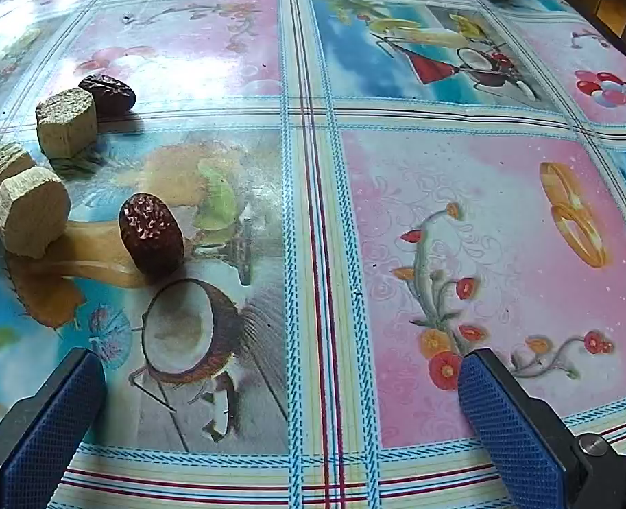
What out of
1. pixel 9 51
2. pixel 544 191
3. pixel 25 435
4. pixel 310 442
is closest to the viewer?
pixel 25 435

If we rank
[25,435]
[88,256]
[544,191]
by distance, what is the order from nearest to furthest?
[25,435] → [88,256] → [544,191]

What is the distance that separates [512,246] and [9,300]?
0.180 meters

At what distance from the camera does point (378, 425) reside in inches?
4.23

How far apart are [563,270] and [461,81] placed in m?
0.114

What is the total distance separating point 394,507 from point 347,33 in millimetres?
227

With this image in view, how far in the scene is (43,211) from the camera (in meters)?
0.118

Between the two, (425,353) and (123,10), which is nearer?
(425,353)

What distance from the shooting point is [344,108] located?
17.8 cm

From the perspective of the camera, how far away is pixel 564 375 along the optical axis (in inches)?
4.59

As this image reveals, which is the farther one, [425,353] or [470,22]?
[470,22]

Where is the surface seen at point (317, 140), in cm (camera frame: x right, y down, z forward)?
(0.2, -4.6, 16.6)

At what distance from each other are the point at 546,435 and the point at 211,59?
0.210 metres

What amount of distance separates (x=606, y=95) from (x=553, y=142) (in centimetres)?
9.1

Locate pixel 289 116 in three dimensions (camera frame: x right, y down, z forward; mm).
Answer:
(-9, -59, 173)

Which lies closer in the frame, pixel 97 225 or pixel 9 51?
pixel 97 225

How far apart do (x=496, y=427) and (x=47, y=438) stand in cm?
10.3

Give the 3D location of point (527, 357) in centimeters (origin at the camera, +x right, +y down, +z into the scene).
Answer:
(6.9, 3.3, 12.0)

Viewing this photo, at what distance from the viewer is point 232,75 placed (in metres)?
0.188

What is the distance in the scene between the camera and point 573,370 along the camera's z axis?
118 mm

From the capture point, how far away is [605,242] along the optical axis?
14.7 cm

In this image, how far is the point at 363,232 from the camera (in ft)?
0.468

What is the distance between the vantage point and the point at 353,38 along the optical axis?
214 millimetres
